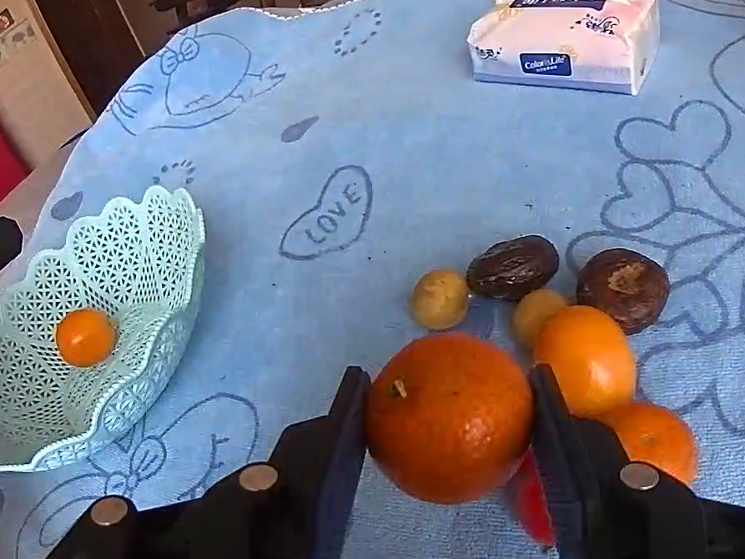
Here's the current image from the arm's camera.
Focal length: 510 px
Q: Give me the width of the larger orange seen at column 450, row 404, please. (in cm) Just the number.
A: 3.5
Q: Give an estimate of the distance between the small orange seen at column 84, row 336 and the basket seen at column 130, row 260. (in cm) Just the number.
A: 7.4
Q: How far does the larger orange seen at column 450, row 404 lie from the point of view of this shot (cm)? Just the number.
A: 10.0
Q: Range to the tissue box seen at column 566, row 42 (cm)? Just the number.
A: 31.9
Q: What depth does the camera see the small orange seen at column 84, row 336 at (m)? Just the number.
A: 0.260
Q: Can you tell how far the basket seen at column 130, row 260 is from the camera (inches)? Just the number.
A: 12.5
